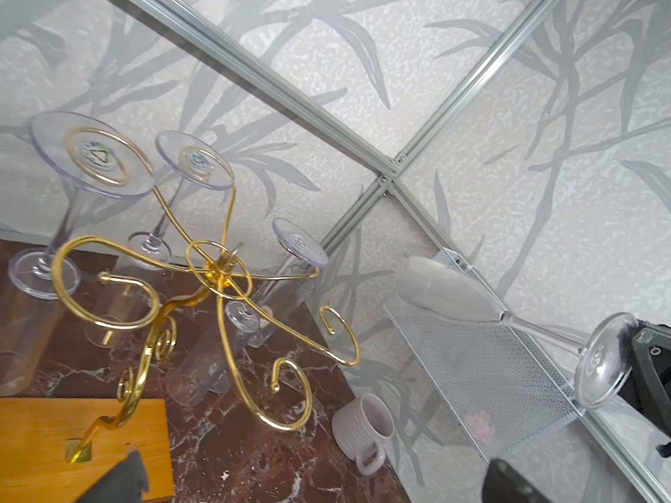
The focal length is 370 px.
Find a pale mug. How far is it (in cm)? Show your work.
Location: (362, 424)
Edge pixels: (342, 450), (392, 417)
Span in the image = √((392 − 342)² + (450 − 417)²) = 60 px
Physical span ≈ 12.0 cm
Distance from the camera = focal length × physical span / span in the image = 370 × 12.0 / 60 = 74.0 cm
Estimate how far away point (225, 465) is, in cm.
53.9
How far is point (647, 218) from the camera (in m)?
0.631
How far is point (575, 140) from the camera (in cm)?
70.8
